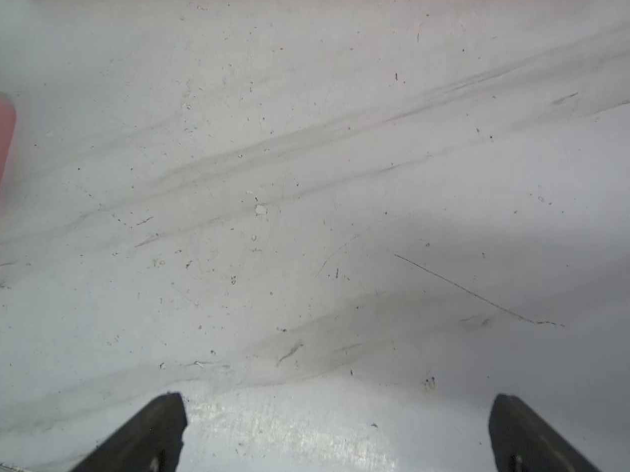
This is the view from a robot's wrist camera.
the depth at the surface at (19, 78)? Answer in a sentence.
Seen from the camera, the surface at (19, 78) lies at a depth of 32.0 cm.
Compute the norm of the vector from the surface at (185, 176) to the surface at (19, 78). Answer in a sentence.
The surface at (185, 176) and the surface at (19, 78) sit about 20.5 cm from each other.
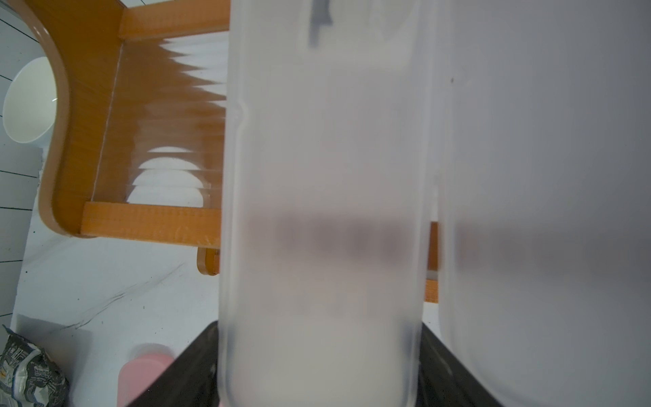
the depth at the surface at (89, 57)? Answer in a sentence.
Seen from the camera, the surface at (89, 57) lies at a depth of 14.4 cm.
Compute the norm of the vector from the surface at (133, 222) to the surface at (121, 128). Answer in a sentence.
The surface at (133, 222) and the surface at (121, 128) sit about 6.8 cm from each other.
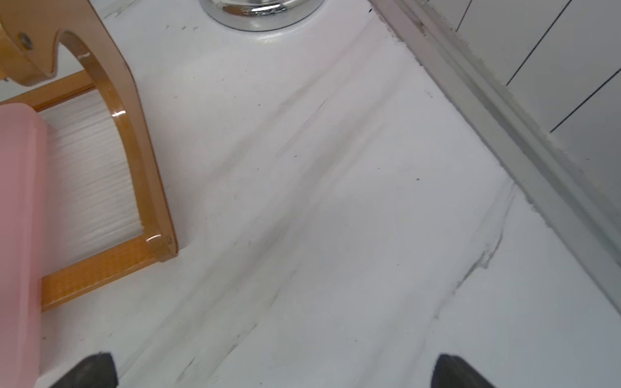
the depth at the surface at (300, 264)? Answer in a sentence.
Seen from the camera, the surface at (300, 264) lies at a depth of 24.5 cm.
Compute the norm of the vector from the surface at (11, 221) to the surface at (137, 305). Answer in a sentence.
The surface at (11, 221) and the surface at (137, 305) sit about 10.3 cm from each other.
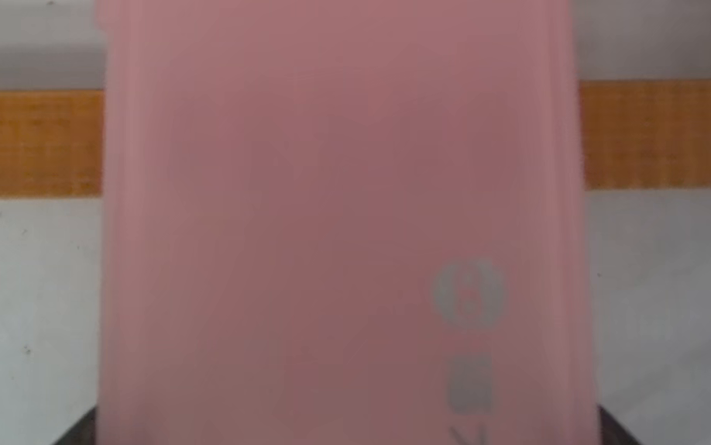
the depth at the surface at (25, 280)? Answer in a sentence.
Seen from the camera, the surface at (25, 280) lies at a depth of 12.4 cm.
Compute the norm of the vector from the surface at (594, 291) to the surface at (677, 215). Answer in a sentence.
The surface at (594, 291) and the surface at (677, 215) sit about 2.6 cm from each other.
